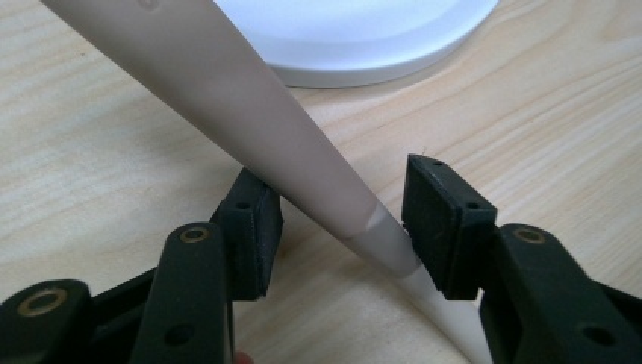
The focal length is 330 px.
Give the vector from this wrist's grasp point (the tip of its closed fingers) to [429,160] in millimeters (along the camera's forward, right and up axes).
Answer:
(-16, 22, 8)

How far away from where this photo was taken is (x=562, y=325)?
1.91 inches

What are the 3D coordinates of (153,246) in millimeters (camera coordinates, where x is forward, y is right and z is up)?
(104, -53, -20)

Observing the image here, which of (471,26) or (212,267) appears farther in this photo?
(471,26)

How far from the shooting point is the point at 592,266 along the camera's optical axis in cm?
13.5

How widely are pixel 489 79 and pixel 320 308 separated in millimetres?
121

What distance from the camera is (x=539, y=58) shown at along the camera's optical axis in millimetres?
155

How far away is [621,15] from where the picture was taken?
173mm

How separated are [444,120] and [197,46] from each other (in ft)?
0.361

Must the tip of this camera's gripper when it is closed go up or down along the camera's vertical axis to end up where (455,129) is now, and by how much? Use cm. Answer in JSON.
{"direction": "up", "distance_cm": 2.4}

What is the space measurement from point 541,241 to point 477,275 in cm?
1.6

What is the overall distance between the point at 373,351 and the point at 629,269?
0.118 meters

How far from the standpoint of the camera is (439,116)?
13.6 centimetres

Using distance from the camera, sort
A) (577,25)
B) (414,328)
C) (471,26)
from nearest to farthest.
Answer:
(414,328), (471,26), (577,25)

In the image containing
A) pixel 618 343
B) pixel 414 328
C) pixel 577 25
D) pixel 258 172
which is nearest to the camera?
pixel 618 343

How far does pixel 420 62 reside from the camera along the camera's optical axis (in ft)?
0.429

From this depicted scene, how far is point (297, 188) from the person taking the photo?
0.072 metres

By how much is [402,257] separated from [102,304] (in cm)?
7.0

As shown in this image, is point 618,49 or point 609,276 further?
point 618,49

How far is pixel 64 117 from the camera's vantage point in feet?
0.350

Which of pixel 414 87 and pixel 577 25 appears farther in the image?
pixel 577 25

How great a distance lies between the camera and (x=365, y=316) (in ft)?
0.367

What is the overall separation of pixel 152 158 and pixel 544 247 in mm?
113

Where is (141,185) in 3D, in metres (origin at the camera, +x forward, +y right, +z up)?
(0.107, -0.058, -0.001)

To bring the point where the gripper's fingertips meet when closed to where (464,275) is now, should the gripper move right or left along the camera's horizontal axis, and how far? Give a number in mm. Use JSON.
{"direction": "right", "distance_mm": 24}

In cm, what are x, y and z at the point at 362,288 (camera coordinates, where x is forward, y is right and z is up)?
(11.4, 1.5, -3.7)

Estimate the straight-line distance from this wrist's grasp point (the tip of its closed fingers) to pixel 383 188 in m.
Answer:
0.018
